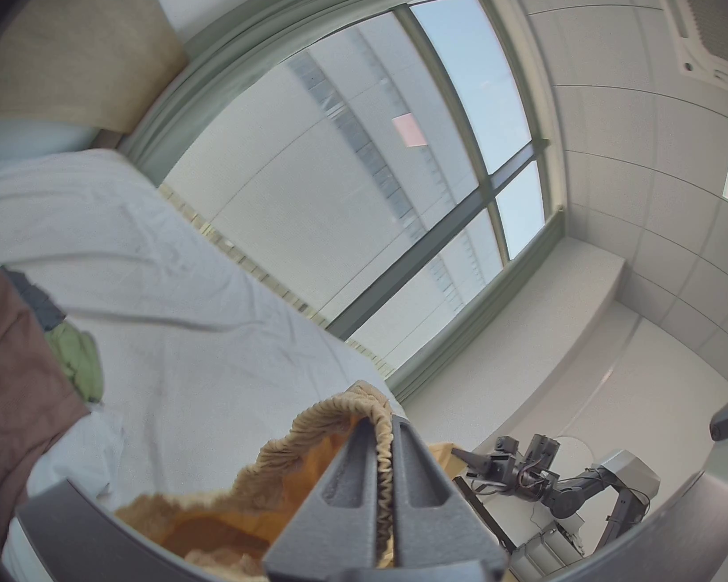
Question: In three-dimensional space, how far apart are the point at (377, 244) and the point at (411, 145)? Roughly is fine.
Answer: Best guess: 0.7 m.

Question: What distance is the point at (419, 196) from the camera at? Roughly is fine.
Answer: About 1.5 m.

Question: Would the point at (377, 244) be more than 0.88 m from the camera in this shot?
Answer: yes

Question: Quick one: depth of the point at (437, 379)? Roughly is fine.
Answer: Roughly 2.1 m from the viewpoint.

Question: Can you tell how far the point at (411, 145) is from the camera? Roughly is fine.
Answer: It's 1.3 m away.

